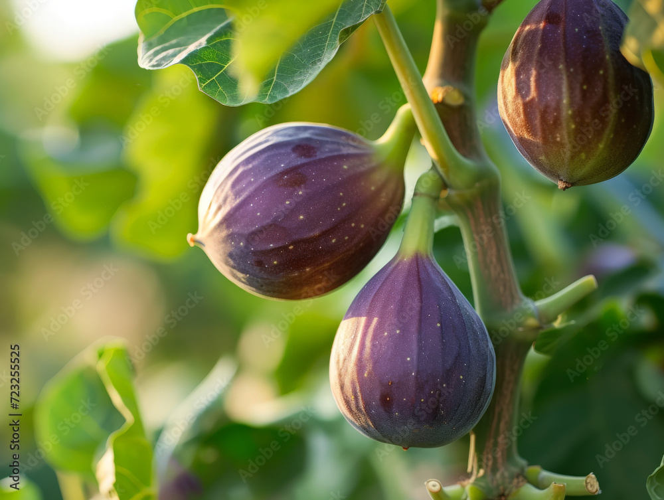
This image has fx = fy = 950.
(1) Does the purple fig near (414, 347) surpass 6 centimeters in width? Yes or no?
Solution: no
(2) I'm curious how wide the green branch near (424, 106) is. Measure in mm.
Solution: 6 millimeters
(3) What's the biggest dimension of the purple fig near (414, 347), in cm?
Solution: 7.3 centimeters
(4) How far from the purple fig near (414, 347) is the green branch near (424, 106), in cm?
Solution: 6.8 centimeters
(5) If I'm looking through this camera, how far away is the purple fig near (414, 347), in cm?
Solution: 24.8 centimeters
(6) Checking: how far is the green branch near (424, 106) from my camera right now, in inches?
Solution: 10.5 inches
